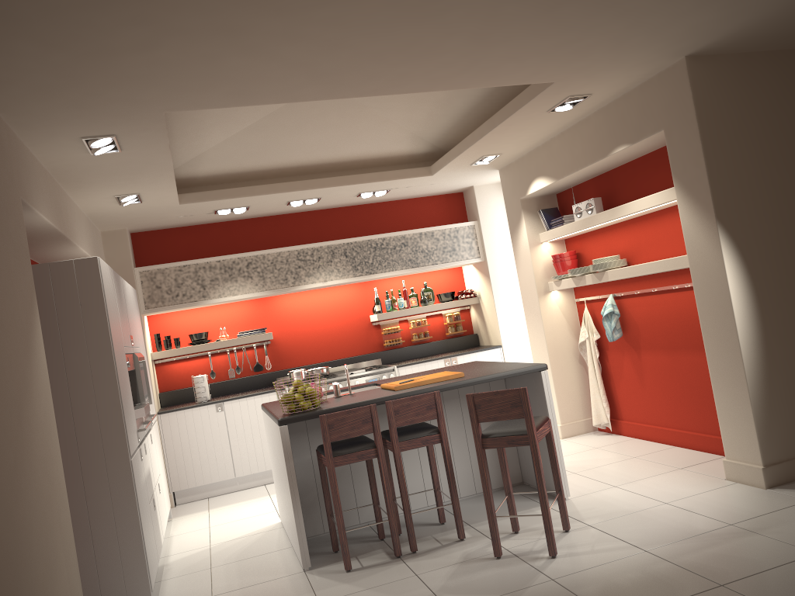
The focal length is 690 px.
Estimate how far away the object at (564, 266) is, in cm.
722.3
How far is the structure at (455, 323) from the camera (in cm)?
904.9
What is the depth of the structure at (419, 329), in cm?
891.4
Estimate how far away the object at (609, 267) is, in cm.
645.8
